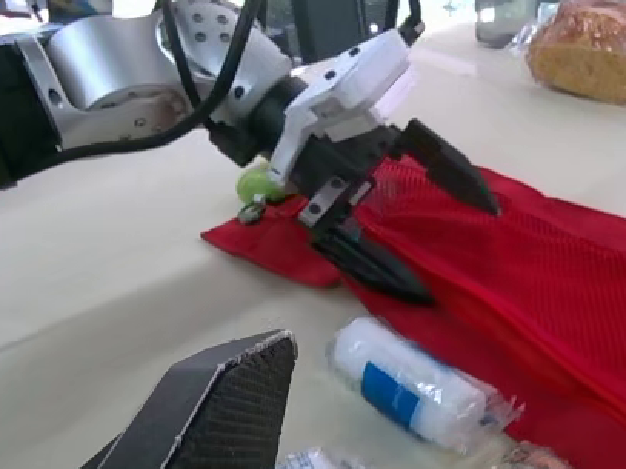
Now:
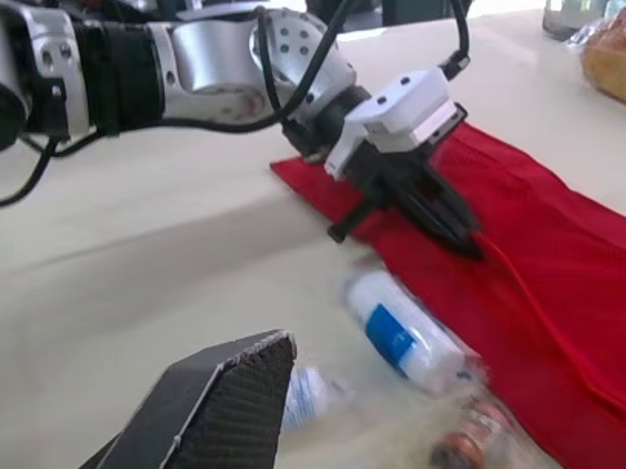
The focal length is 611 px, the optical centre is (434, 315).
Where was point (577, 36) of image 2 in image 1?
[519, 37]
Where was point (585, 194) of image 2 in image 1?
[565, 199]
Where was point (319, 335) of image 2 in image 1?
[311, 409]
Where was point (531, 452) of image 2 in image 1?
out of view
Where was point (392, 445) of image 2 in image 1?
out of view
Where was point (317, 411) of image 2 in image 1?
out of view
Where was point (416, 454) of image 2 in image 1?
out of view
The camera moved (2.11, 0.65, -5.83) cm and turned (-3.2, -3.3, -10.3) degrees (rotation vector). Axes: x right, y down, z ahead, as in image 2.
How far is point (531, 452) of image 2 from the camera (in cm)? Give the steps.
In image 1: out of view, so can't triangulate
Depth by eye ≈ 31.0 cm
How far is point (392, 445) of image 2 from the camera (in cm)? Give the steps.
In image 1: out of view, so can't triangulate
Depth by eye ≈ 30.9 cm
